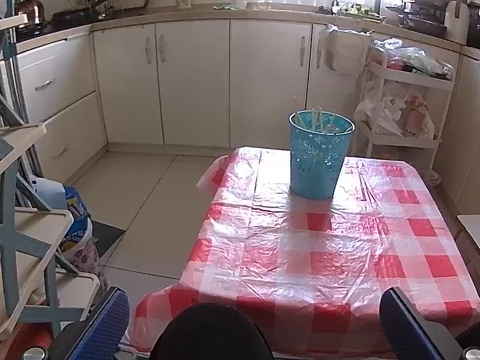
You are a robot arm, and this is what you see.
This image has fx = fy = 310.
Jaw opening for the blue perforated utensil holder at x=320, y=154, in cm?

11.5 cm

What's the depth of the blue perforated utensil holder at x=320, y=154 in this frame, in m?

It's roughly 0.591 m from the lens.

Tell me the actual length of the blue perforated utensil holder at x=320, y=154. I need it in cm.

Somewhere around 19.9 cm.

